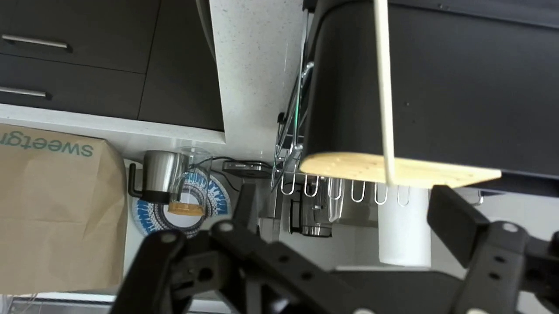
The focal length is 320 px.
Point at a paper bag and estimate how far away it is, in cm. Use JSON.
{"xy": [60, 218], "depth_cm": 97.9}
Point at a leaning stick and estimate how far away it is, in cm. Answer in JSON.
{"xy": [384, 87], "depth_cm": 14.2}
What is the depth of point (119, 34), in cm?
101.6
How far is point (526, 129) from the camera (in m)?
0.19
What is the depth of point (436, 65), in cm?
19.8
